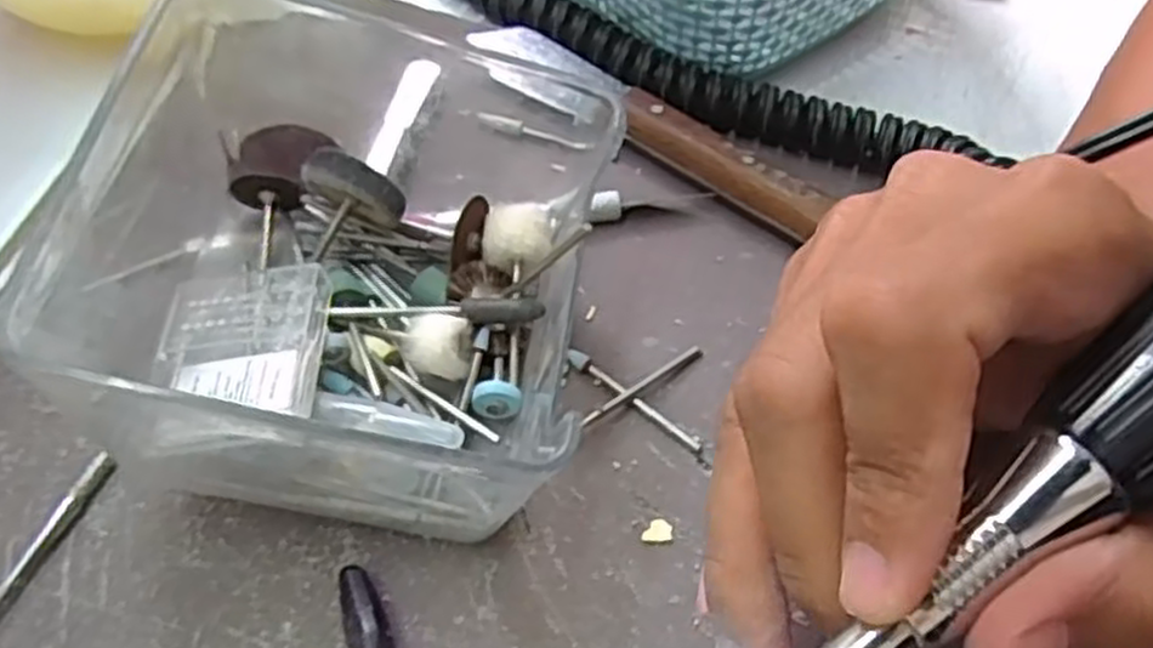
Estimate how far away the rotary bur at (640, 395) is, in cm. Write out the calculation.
Edges: (583, 431), (689, 431)
Actual span ~ 2.7 cm
Span in the image = 689 - 583 = 106 px
Focal length ~ 920 px
Distance from the camera = focal length * actual span / span in the image = 920 * 2.7 / 106 = 23.4 cm
